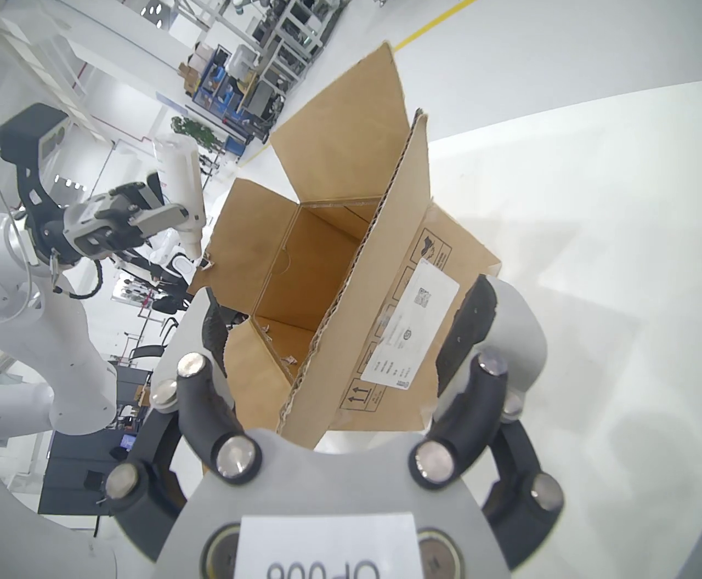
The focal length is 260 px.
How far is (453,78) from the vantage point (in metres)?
1.41

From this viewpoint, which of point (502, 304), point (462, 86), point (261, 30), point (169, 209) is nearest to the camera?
point (502, 304)

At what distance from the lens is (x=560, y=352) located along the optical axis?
24.2 centimetres

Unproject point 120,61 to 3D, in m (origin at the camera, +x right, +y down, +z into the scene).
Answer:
(-3.637, -3.722, 4.071)

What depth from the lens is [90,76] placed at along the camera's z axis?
15.674ft

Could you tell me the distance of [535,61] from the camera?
1.03m

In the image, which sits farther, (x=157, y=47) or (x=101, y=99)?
(x=101, y=99)

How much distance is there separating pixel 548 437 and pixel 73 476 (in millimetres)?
5470

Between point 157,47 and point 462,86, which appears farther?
point 157,47

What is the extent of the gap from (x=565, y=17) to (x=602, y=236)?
1.50m

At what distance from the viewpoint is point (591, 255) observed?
0.806 feet

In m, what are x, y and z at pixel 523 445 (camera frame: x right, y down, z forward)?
(0.053, 0.047, 0.071)

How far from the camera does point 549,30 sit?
1.01 metres

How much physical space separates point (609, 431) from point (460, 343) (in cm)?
23.7

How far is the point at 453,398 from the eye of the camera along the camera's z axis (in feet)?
0.25

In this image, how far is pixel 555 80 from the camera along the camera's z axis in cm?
94.0

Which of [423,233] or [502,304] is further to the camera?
[423,233]

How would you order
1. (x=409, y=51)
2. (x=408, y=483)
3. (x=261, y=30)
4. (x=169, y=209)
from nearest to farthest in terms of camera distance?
(x=408, y=483) → (x=169, y=209) → (x=409, y=51) → (x=261, y=30)

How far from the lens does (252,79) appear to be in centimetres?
417.0

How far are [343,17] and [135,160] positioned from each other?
5.30 metres

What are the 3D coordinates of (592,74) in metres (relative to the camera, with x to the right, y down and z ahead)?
(0.933, -0.757, 0.829)

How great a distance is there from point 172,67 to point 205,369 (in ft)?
21.48

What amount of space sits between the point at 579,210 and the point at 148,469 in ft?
1.28
